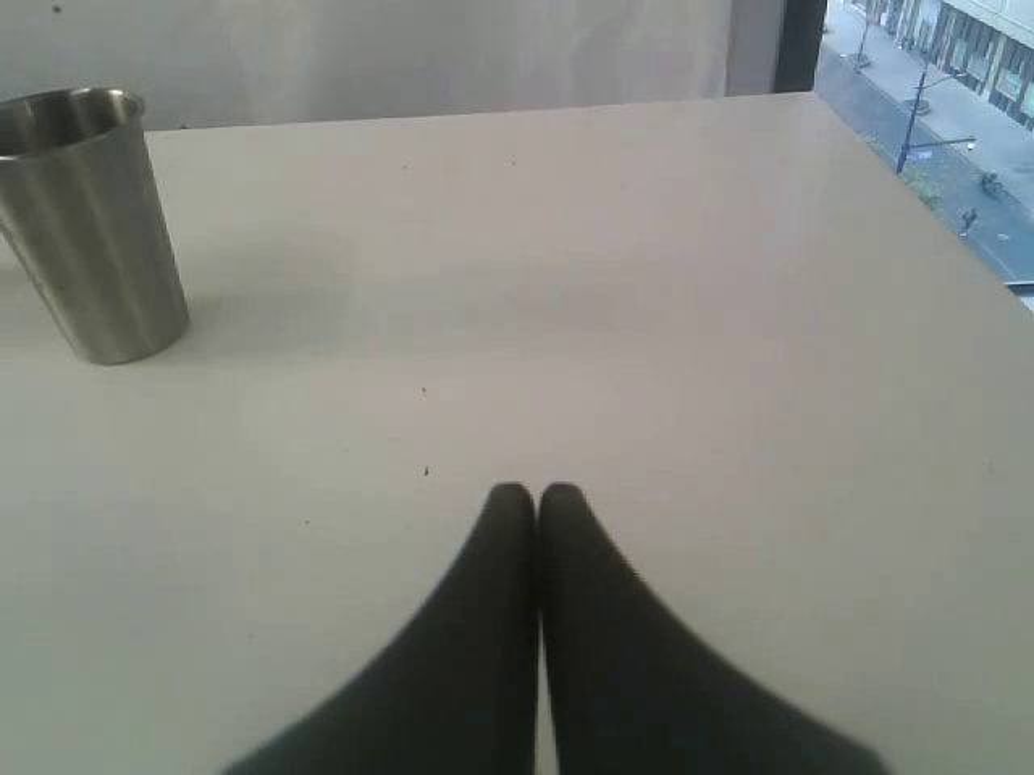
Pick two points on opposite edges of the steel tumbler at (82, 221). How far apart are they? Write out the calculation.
Real size ≈ 14.6 cm
Edge pixels: (54, 91), (114, 364)
Size in pixels = √((114 − 54)² + (364 − 91)²) = 280 px
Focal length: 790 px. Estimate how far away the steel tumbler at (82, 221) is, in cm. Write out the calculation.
Depth = focal length × real size ÷ size in pixels = 790 × 14.6 ÷ 280 = 41.2 cm
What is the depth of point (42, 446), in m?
0.38
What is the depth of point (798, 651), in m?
0.28
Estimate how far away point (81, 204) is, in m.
0.38
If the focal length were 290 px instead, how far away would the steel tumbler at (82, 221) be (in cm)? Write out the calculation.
Depth = focal length × real size ÷ size in pixels = 290 × 14.6 ÷ 280 = 15.1 cm
